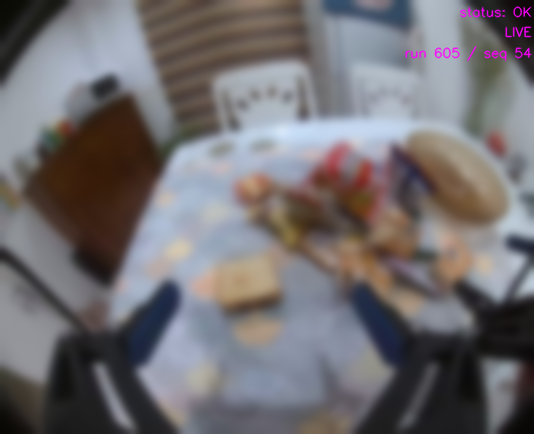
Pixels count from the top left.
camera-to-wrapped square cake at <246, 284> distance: 239 mm
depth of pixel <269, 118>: 708 mm
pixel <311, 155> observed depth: 428 mm
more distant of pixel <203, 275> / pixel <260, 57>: Pixel <260, 57>
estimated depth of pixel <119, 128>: 1061 mm
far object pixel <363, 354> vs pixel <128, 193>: Pixel <128, 193>
